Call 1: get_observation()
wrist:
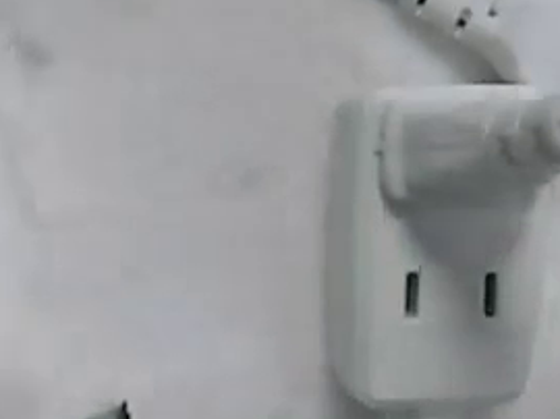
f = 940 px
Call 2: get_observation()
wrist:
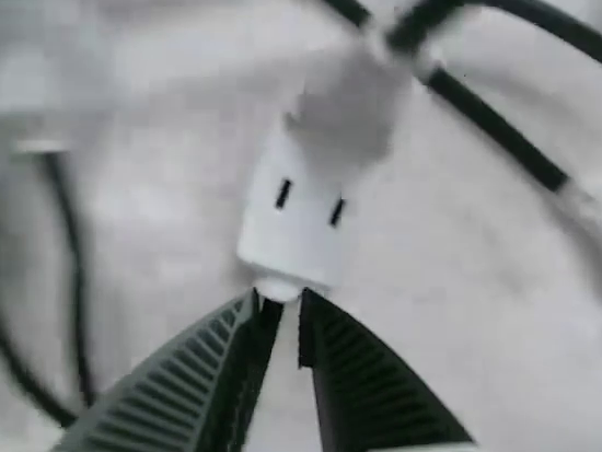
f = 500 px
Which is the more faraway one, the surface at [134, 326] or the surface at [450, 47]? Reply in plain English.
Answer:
In this photo, of the surface at [134, 326] and the surface at [450, 47], the more distant one is the surface at [134, 326].
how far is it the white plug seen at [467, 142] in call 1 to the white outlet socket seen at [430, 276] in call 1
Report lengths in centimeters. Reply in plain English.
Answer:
The distance from the white plug seen at [467, 142] in call 1 to the white outlet socket seen at [430, 276] in call 1 is 2.3 cm.
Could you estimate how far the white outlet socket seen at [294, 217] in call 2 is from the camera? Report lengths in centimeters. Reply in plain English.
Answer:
The distance between the lens and the white outlet socket seen at [294, 217] in call 2 is 11.7 cm.
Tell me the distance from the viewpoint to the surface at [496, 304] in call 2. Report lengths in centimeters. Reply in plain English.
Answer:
In camera coordinates, the surface at [496, 304] in call 2 has a depth of 13.2 cm.
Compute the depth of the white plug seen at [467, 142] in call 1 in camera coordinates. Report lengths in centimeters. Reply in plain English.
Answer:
The depth of the white plug seen at [467, 142] in call 1 is 13.4 cm.
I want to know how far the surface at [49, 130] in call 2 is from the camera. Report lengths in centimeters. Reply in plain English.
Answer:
The surface at [49, 130] in call 2 sits 11.5 cm from the camera.
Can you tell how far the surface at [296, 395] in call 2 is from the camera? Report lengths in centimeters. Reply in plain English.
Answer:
The depth of the surface at [296, 395] in call 2 is 14.1 cm.
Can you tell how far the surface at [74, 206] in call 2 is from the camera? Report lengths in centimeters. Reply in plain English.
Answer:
The image puts the surface at [74, 206] in call 2 at a depth of 12.2 cm.
